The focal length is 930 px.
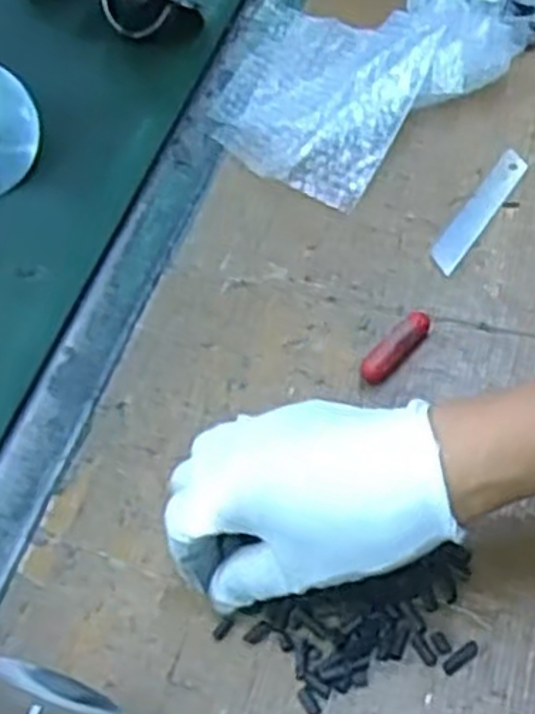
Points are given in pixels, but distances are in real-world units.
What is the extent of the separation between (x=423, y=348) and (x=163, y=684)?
20.8 cm

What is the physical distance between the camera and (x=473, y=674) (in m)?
0.378

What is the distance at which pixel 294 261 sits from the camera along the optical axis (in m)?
0.523

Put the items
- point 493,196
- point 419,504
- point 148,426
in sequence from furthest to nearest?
point 493,196
point 148,426
point 419,504

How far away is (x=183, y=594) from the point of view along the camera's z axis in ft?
1.348

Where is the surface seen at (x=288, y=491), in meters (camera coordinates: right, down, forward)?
(0.008, 0.052, 0.357)

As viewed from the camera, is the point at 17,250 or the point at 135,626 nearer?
the point at 135,626

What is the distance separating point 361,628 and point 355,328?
0.165 meters

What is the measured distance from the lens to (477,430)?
1.138ft

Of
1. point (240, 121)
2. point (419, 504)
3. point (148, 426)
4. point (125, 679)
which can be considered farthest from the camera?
point (240, 121)

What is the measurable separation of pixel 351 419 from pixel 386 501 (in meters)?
0.043

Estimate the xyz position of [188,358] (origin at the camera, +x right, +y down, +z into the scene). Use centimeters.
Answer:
(-4.1, 0.1, 49.1)

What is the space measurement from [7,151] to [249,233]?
6.24 inches

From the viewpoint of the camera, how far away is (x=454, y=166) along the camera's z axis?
0.555 m

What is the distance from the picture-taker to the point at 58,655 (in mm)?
403

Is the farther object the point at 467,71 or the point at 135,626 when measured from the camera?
the point at 467,71

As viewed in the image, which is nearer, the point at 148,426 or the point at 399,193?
the point at 148,426

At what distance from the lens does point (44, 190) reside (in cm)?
57.4

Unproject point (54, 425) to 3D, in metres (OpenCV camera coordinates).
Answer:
(-0.106, 0.034, 0.472)

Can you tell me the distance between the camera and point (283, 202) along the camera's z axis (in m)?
0.547

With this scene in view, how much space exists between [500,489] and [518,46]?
0.343 m

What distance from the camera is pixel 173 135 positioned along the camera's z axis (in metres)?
0.598

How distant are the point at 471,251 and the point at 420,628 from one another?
220 mm
